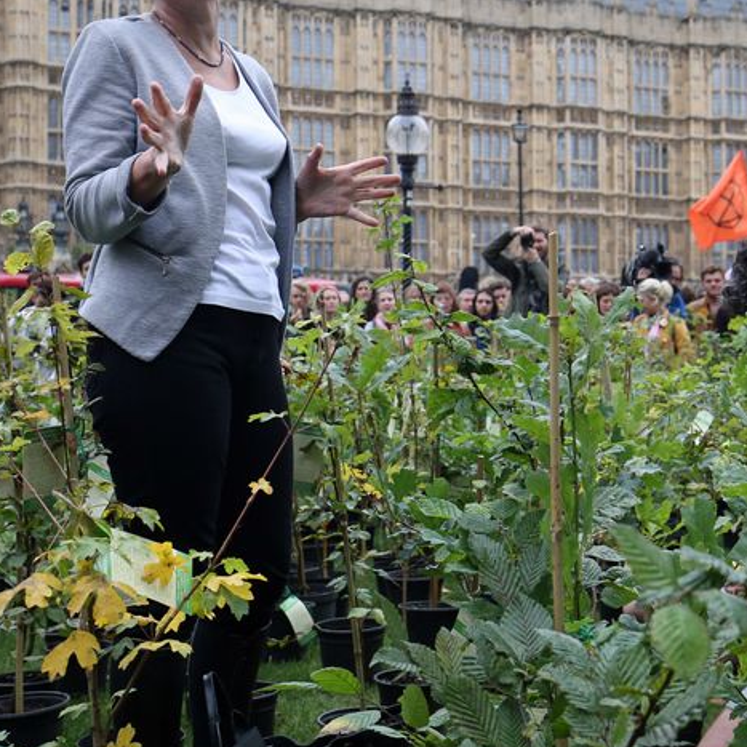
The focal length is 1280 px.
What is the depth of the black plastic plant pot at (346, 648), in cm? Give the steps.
Edge pixels: (317, 640), (383, 640)
True size: about 21.1 cm
Apparent size = 383 - 317 = 66 px
Depth = focal length * true size / apparent size = 1280 * 21.1 / 66 = 409.2 cm
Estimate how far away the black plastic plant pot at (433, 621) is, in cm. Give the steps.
Edge pixels: (401, 610), (457, 610)
True size: about 17.4 cm
Apparent size = 457 - 401 = 56 px
Depth = focal length * true size / apparent size = 1280 * 17.4 / 56 = 397.7 cm
